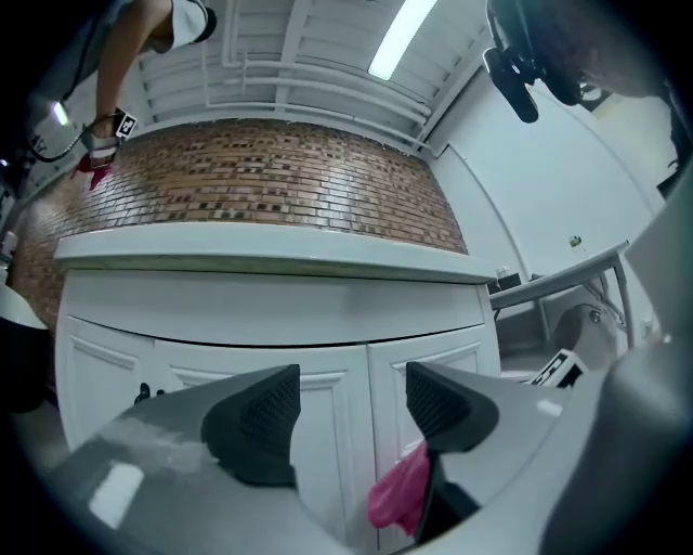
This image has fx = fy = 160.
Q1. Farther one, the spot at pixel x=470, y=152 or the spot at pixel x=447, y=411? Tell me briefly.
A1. The farther one is the spot at pixel x=470, y=152.

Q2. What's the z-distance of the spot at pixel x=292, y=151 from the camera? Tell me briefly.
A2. It's about 94 centimetres away.

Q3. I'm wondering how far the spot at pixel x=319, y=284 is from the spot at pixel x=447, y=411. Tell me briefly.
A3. Looks like 20 centimetres.

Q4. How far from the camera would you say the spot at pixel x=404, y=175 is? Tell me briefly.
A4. It's roughly 122 centimetres from the lens.

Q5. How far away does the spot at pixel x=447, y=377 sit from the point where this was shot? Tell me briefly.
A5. 6 centimetres from the camera.

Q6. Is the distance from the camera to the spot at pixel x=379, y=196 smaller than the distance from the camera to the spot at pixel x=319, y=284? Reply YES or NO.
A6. NO.

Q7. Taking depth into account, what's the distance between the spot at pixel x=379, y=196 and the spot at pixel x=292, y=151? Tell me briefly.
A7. Around 69 centimetres.

